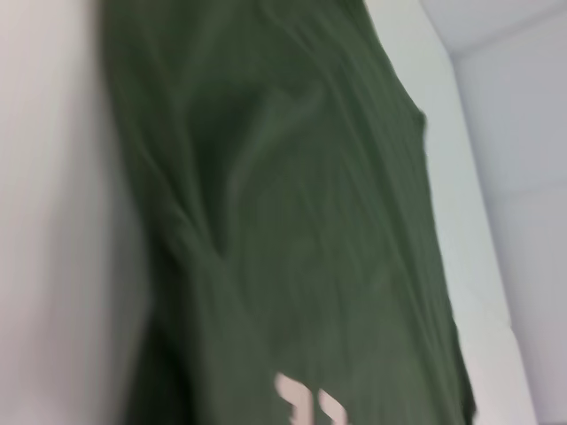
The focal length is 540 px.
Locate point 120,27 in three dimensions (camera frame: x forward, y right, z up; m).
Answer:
(0.258, -0.074, 0.089)

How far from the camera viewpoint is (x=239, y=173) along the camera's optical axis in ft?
0.859

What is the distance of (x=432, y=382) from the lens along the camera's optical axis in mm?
443

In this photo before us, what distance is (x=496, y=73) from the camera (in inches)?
40.33

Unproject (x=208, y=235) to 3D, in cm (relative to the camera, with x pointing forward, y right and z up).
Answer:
(22.5, -2.9, -0.8)

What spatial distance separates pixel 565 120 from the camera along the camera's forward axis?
92.6 cm

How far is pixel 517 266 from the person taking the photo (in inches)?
35.12

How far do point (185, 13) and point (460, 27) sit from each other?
853mm

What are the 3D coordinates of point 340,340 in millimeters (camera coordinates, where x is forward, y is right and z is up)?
(345, 40, -80)

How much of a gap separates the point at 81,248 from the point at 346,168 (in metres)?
0.279

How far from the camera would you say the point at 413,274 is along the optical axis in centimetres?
48.8

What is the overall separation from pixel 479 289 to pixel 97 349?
2.050ft

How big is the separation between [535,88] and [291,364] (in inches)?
34.35

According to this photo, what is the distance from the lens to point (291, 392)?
0.285 meters

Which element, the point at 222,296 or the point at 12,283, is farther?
the point at 222,296

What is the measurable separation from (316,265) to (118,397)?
0.587 ft

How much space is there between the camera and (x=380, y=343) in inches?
15.50

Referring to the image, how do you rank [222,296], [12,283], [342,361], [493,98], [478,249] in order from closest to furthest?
[12,283], [222,296], [342,361], [478,249], [493,98]

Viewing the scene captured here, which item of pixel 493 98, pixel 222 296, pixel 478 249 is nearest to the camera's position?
pixel 222 296

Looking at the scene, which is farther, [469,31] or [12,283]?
[469,31]

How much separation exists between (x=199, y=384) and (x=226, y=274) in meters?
0.046

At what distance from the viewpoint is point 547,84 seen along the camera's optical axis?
0.963 m

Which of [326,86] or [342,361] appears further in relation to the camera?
[326,86]
